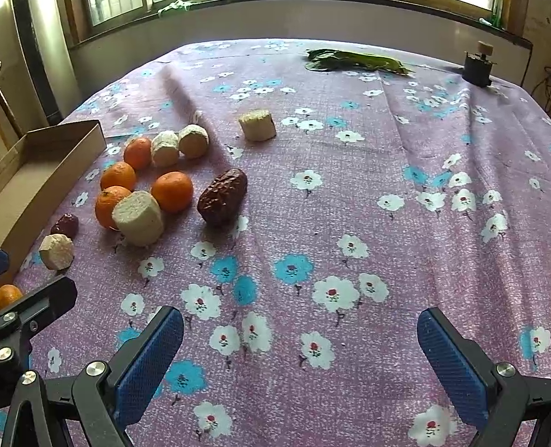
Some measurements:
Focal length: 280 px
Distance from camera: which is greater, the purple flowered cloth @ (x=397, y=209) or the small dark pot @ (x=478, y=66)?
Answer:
the small dark pot
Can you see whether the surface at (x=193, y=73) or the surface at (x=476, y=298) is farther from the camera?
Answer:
the surface at (x=193, y=73)
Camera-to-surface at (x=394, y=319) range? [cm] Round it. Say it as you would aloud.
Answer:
fourteen centimetres
